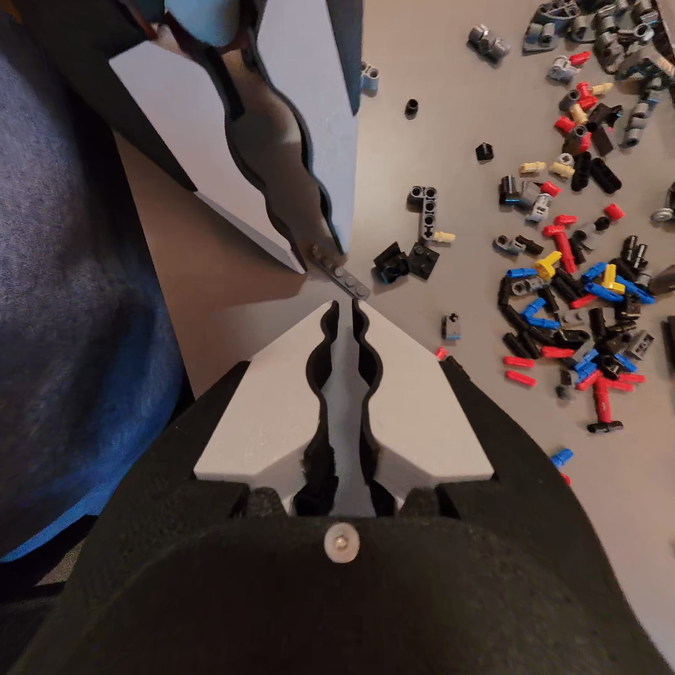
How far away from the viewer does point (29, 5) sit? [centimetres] 7.9 centimetres
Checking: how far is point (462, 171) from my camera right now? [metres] 0.176 metres
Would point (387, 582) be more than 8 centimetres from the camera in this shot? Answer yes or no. No
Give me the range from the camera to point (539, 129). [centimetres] 17.8 centimetres
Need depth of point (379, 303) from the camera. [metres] 0.171 metres
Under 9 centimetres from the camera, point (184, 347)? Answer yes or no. No
